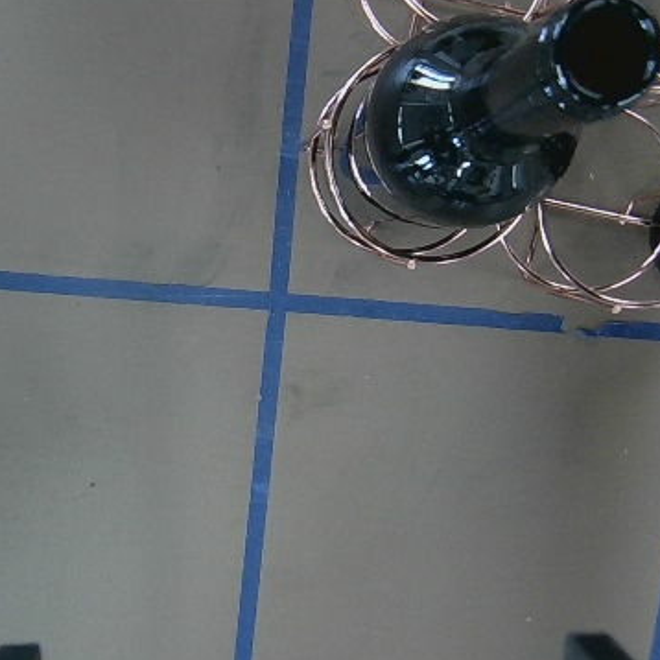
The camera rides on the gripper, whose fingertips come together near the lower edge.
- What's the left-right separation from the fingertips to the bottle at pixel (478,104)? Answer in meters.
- Close to 0.060 m to the right.
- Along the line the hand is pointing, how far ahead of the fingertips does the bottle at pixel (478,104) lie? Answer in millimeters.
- 103 mm ahead.
